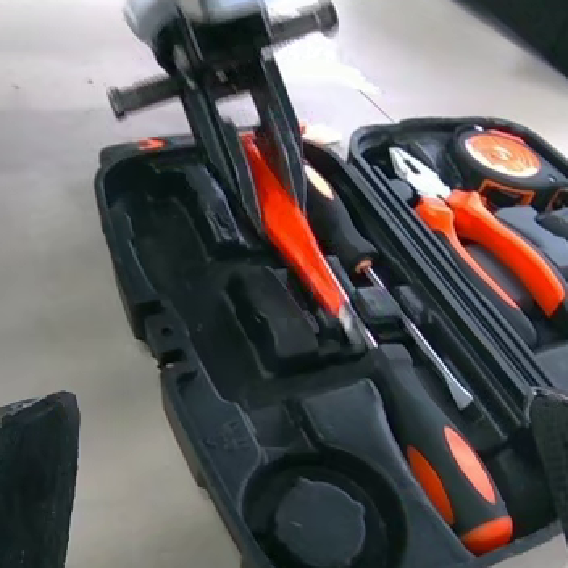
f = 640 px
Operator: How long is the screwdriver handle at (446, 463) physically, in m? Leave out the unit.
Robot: 0.089
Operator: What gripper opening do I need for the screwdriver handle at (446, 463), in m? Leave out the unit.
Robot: 0.023
